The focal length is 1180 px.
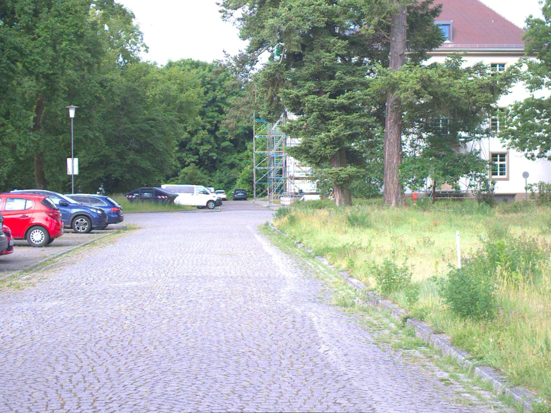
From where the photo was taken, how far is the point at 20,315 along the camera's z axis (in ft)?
50.0

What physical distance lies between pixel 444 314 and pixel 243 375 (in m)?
3.87

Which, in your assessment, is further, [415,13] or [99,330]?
[415,13]

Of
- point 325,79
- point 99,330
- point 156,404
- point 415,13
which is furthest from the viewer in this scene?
point 325,79

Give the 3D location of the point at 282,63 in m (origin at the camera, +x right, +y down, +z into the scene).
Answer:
(0.34, -6.73, 55.82)

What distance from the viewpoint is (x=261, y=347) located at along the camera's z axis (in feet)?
38.3

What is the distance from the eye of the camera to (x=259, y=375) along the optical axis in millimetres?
9821

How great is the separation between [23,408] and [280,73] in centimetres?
4783

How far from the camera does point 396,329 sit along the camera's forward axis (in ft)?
45.2

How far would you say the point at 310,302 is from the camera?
16814 mm

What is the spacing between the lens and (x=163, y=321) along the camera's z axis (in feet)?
44.9

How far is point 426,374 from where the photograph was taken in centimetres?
1026

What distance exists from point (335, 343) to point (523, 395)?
11.3ft

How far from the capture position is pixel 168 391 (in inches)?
353

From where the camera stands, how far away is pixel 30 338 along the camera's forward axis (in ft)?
40.4

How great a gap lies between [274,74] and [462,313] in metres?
43.7

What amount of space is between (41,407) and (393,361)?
12.4 ft

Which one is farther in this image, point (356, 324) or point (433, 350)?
point (356, 324)

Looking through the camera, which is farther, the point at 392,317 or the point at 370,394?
the point at 392,317

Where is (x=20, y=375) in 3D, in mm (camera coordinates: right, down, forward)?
(-2115, 1392, 9778)

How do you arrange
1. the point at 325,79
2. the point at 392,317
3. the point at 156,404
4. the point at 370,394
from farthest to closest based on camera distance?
1. the point at 325,79
2. the point at 392,317
3. the point at 370,394
4. the point at 156,404

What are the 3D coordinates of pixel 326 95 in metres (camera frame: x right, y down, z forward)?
(2.41, -5.22, 55.97)

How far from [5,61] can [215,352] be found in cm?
5212
